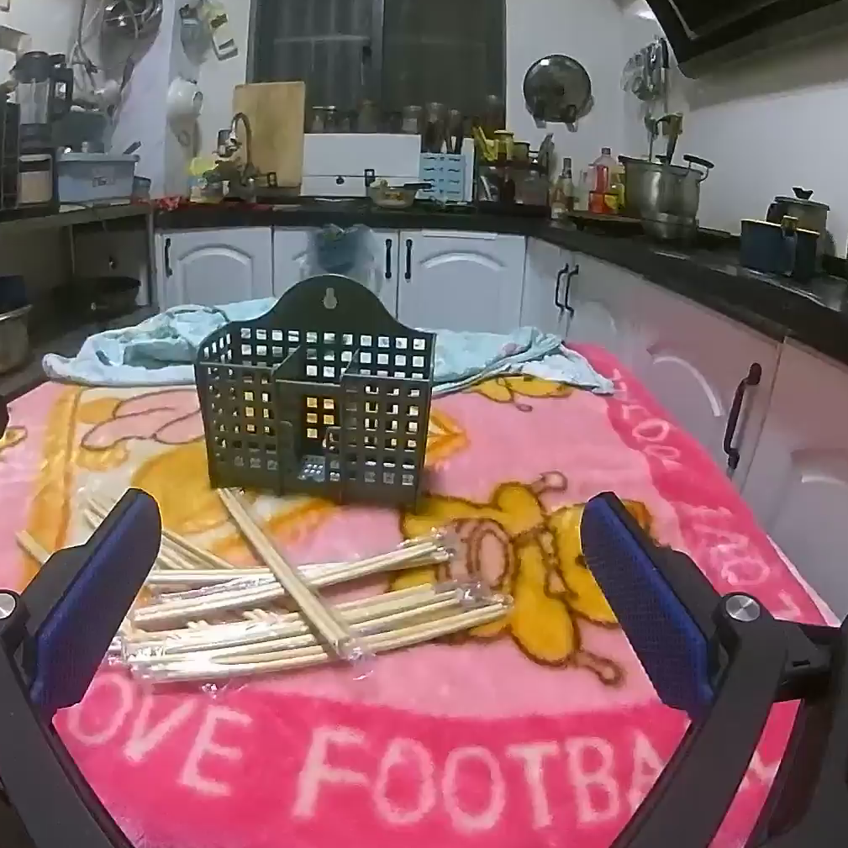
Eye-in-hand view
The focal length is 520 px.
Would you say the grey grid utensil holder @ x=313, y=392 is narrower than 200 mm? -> yes
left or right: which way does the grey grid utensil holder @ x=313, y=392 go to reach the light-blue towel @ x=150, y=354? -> left
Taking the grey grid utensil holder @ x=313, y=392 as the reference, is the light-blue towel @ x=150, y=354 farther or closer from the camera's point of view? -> farther
